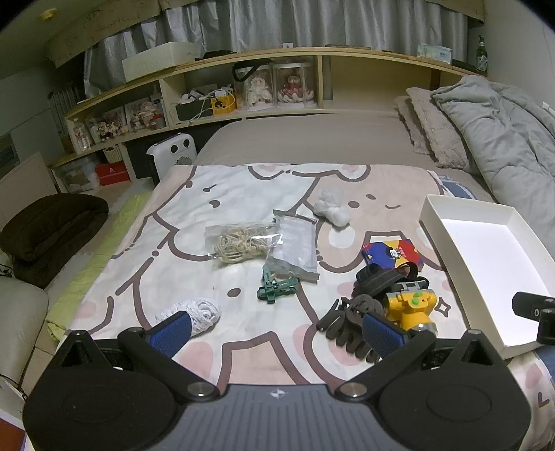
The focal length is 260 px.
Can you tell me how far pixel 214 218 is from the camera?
0.481 m

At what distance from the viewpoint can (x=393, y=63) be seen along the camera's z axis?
3.086ft

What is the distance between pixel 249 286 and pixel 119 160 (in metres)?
1.269

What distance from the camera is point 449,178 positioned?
0.579m

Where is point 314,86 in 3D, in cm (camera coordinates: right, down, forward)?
(15.7, -71.3, 93.6)

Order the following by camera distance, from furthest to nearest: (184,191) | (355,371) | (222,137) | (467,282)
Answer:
(222,137)
(184,191)
(467,282)
(355,371)

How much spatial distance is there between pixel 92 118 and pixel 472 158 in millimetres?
1793

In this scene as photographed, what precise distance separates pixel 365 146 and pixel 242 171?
16.25 inches

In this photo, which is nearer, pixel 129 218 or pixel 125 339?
pixel 125 339

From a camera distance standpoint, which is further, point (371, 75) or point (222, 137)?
point (371, 75)

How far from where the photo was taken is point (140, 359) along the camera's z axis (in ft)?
0.236

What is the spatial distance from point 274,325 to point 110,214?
3.413 feet

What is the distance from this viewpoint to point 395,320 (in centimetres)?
29.6

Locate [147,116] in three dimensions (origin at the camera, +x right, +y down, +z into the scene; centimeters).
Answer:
(-65.3, -68.8, 105.1)

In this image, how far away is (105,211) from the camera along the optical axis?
939mm

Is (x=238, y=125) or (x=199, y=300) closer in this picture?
(x=199, y=300)

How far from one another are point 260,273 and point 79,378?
1.071 feet

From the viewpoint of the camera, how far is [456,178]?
23.87 inches

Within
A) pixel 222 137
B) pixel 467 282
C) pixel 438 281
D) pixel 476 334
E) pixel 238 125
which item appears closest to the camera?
pixel 476 334

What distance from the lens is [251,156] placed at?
27.71 inches

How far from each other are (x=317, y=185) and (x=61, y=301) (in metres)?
0.710

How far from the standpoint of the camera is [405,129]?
2.769 ft

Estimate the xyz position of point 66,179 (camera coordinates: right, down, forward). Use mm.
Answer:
(-1379, -486, 1218)
